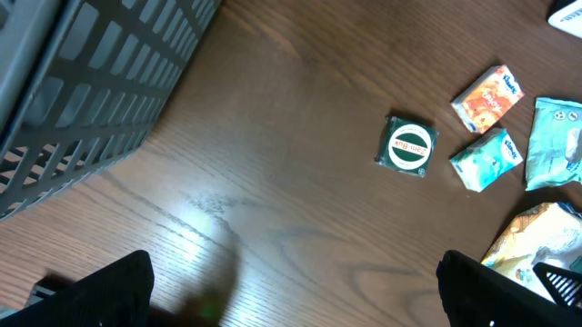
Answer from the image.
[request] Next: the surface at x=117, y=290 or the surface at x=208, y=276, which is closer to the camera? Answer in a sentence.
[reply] Comparing how far the surface at x=117, y=290 and the surface at x=208, y=276 are from the camera, the nearer is the surface at x=117, y=290.
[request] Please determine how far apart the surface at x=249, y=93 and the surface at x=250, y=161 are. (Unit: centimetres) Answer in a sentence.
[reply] Measured in 3D, the distance from the surface at x=249, y=93 to the surface at x=250, y=161 is 8.5 centimeters.
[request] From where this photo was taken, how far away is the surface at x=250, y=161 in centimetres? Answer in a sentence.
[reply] Looking through the camera, the surface at x=250, y=161 is about 37.7 centimeters away.
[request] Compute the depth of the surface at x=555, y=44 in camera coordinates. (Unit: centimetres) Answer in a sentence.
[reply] In camera coordinates, the surface at x=555, y=44 has a depth of 39.3 centimeters.
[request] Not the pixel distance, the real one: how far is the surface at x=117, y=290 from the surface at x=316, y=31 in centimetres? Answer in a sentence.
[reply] Measured point to point, the surface at x=117, y=290 and the surface at x=316, y=31 are 35.8 centimeters apart.
